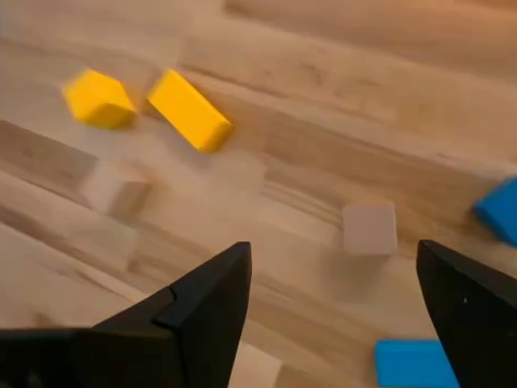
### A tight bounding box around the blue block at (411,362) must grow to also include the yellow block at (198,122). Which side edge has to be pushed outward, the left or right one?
left

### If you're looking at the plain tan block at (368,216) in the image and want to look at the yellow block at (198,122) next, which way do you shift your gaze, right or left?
left

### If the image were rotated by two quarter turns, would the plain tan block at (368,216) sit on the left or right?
left

